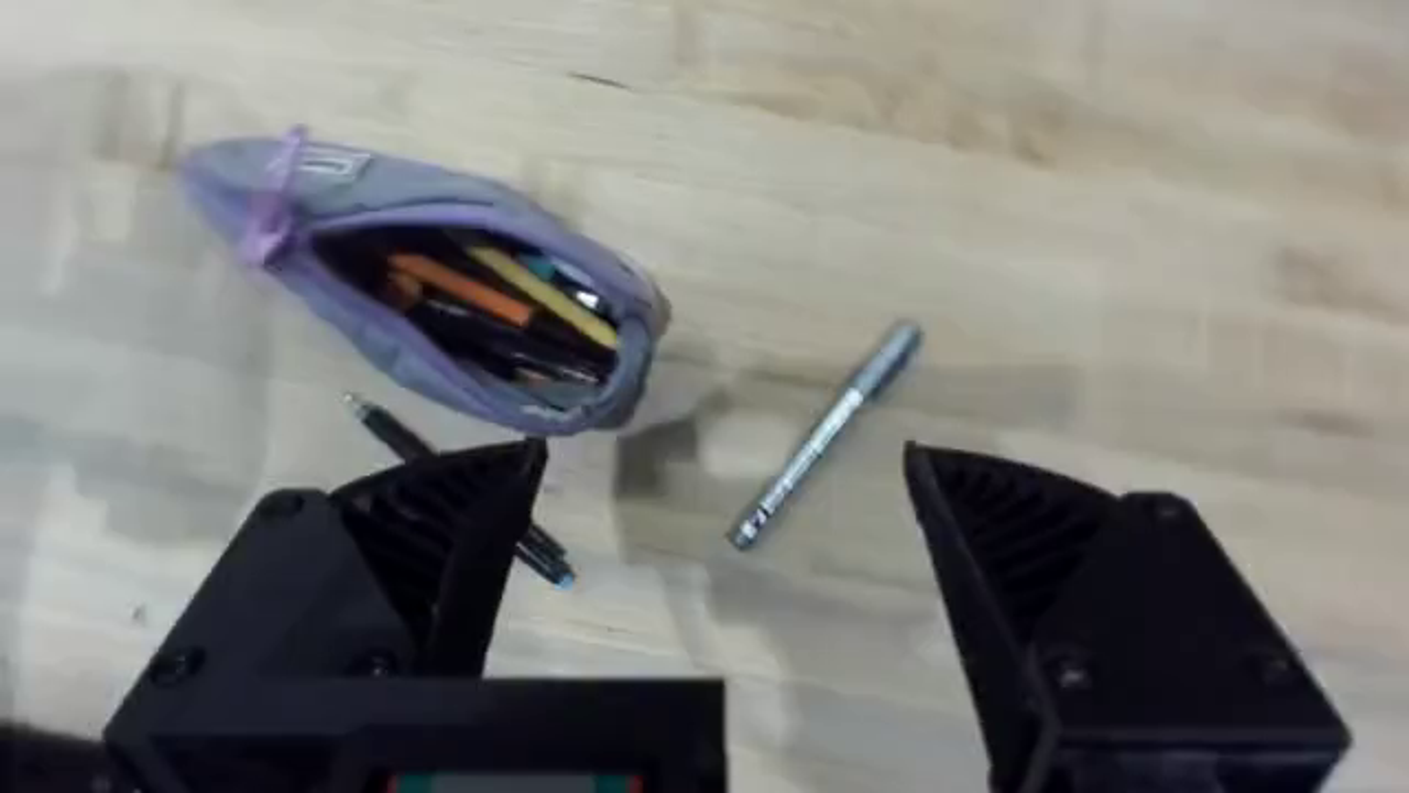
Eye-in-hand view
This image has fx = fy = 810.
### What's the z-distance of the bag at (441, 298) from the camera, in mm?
Approximately 378 mm.

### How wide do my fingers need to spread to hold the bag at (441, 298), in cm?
8.6 cm or so.

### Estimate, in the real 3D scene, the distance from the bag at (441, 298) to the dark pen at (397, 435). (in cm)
Estimated: 7.8 cm.

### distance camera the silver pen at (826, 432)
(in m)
0.397 m from the camera.

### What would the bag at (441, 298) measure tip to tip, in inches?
It's 8.8 in long.

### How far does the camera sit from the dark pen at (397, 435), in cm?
Estimated at 40.5 cm.

